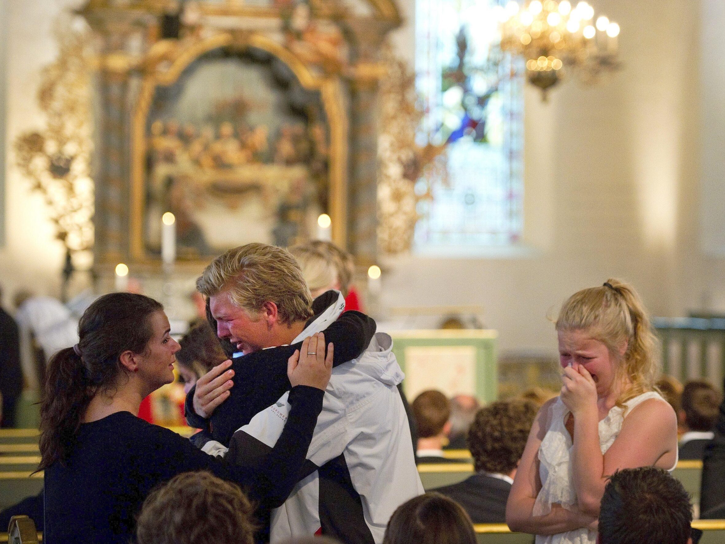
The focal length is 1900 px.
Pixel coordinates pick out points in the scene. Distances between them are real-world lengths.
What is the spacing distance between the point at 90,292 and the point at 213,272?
15.9 meters

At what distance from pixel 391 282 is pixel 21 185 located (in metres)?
4.73

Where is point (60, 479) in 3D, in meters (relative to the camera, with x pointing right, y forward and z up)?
(-0.68, 4.28, -0.47)

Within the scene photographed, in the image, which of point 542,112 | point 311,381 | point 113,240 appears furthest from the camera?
point 542,112

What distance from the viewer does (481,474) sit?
6368 millimetres

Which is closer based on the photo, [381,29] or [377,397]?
[377,397]

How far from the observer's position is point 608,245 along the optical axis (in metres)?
24.5

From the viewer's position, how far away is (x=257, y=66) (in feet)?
70.0

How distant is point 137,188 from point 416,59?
17.4 ft

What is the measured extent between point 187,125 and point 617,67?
18.5ft

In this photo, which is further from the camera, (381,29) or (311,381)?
(381,29)

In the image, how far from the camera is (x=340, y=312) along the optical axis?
14.9 ft

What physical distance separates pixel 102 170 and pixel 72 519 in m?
16.2

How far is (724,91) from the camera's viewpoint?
23316 mm

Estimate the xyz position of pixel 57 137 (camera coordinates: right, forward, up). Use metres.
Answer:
(-3.32, 20.61, 1.46)

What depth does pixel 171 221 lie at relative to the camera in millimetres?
15668

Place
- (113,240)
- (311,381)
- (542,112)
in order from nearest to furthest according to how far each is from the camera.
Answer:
(311,381)
(113,240)
(542,112)

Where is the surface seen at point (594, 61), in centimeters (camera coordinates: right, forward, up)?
(211, 1727, 191)

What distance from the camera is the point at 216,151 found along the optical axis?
68.6ft

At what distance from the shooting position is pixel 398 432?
4.48 m

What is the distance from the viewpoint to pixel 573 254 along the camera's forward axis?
24.4 m

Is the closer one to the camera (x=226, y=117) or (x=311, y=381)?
(x=311, y=381)

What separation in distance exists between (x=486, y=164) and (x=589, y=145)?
53.9 inches
